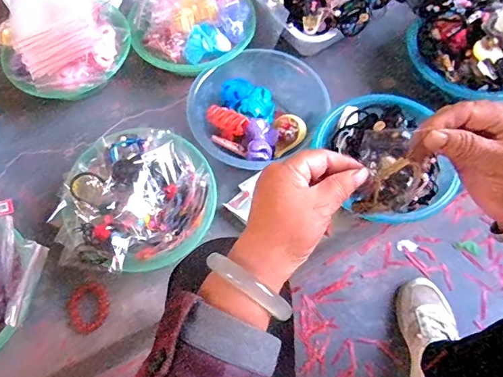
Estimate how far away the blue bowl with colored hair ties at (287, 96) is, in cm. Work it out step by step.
Endpoints: (198, 144), (317, 74)
Physical span ≈ 24.8 cm
Span in the image = √((317 − 198)² + (144 − 74)²) = 138 px
Focal length ≈ 420 px
Distance from the camera = focal length × physical span / span in the image = 420 × 24.8 / 138 = 75.5 cm
